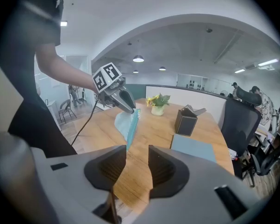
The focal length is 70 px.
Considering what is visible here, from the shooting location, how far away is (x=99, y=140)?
1.013ft

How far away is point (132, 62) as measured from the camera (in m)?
4.328

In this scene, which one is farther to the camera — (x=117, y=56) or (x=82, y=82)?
(x=117, y=56)

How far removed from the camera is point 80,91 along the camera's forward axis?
3.150 m

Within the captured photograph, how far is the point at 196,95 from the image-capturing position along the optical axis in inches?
27.51

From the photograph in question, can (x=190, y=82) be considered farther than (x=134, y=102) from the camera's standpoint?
Yes

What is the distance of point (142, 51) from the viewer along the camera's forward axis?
10.533ft

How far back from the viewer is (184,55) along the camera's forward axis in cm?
350.1

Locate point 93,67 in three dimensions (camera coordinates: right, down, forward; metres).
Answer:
(-2.877, -2.799, 3.416)

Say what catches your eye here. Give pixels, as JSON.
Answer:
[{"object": "pouch", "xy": [127, 122]}]

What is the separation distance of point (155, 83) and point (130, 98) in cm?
600.2

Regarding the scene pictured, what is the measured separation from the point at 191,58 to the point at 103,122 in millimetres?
5967

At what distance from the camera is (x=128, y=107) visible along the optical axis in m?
0.254

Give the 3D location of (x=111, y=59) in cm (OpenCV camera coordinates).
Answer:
(-176.0, -331.9, 358.8)

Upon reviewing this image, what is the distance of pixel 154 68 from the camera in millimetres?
4975

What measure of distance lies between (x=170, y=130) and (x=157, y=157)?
35.8 cm

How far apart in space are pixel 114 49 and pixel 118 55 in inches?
22.41

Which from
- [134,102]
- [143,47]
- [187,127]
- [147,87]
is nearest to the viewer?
[134,102]
